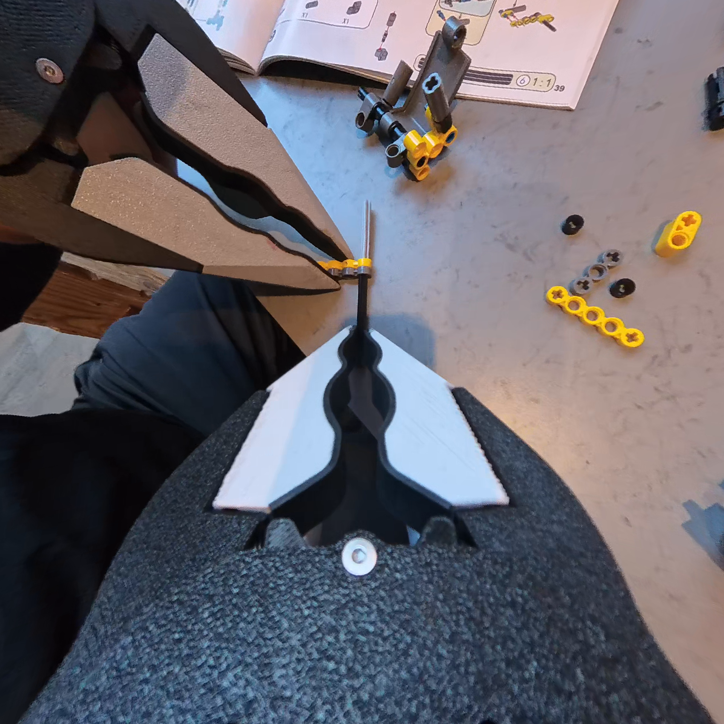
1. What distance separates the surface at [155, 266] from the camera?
0.111m
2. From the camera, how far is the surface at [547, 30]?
0.148m
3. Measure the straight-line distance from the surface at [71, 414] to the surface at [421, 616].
0.337m
